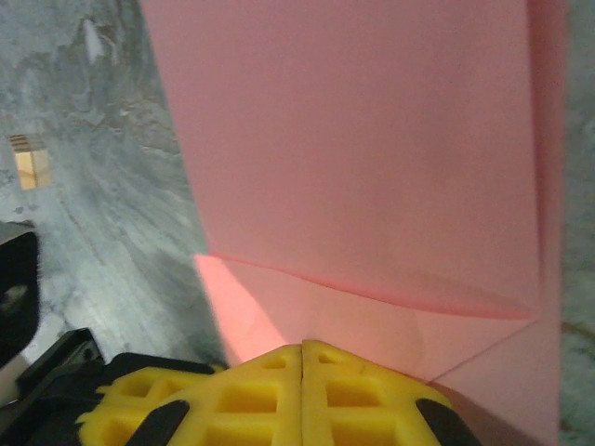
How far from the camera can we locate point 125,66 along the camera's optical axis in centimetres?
14.2

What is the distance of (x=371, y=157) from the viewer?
0.07 meters

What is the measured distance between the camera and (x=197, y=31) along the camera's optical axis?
99 millimetres

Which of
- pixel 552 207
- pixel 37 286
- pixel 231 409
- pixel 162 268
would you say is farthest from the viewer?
pixel 162 268

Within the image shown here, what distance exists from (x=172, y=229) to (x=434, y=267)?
0.12 m

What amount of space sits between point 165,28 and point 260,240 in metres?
0.07

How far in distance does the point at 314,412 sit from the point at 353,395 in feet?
0.05

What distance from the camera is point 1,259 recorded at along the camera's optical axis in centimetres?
10.3

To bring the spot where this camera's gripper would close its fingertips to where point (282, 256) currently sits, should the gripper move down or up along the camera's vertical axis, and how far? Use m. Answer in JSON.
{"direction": "up", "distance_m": 0.026}

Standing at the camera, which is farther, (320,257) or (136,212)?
(136,212)

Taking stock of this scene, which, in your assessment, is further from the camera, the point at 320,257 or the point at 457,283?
the point at 320,257

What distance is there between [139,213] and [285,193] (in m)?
0.12

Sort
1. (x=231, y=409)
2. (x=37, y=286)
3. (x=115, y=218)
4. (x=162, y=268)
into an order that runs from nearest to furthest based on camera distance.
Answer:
(x=231, y=409) → (x=37, y=286) → (x=162, y=268) → (x=115, y=218)

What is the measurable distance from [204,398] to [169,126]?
0.10m

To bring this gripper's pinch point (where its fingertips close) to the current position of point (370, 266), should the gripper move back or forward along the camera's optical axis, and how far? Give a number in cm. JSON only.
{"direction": "back", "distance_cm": 1.8}

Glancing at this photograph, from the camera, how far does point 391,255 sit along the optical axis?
71mm

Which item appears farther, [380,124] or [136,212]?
[136,212]

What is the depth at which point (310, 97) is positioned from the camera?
7.6 cm

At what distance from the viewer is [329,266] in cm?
8.5

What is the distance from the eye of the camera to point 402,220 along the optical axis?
67 mm

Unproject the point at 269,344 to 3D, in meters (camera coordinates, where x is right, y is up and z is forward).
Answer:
(-0.009, -0.038, 0.113)

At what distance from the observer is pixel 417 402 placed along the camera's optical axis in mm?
62

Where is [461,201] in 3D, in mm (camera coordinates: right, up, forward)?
(26, 4, 58)

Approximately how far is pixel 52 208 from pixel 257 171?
0.40 metres

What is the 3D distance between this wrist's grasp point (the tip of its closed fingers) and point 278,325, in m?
0.02

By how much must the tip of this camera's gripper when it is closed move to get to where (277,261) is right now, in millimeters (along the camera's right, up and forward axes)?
(-7, 25, 7)

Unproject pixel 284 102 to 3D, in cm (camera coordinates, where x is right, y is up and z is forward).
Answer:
(-0.3, 2.7, 8.2)
